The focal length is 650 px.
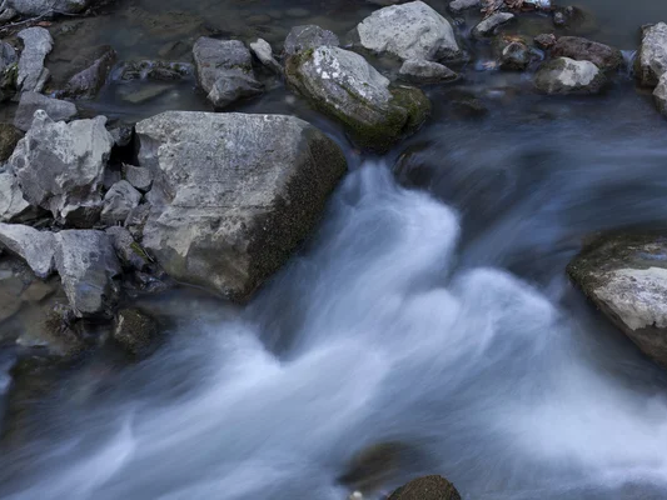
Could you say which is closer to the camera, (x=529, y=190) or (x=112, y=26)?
(x=529, y=190)

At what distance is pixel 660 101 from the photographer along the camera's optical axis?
7.71 m

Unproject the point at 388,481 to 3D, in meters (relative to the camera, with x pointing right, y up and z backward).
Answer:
(0.42, -1.76, -4.89)

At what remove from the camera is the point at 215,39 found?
9.00 meters

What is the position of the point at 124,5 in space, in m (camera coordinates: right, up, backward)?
(-3.21, 3.76, -9.98)

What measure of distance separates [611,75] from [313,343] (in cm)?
535

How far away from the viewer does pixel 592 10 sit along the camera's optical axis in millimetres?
9261

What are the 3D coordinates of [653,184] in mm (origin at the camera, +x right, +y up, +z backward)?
(3443, 706, -6883)

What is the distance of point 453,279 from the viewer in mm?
6463

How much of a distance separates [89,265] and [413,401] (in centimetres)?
324

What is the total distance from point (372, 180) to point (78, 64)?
459 cm

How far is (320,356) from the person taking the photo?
5.97 m

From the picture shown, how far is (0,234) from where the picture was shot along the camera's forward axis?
648 centimetres

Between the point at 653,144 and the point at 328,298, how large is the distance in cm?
420

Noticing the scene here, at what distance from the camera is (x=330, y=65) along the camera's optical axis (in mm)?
7498

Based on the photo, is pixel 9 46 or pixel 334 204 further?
pixel 9 46

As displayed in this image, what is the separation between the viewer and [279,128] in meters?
6.70

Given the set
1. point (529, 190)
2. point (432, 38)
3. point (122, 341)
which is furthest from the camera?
point (432, 38)

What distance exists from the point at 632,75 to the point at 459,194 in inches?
124

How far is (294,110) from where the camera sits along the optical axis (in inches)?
309

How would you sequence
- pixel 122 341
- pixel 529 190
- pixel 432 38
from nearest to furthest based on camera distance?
pixel 122 341
pixel 529 190
pixel 432 38

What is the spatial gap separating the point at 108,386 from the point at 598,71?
6776mm
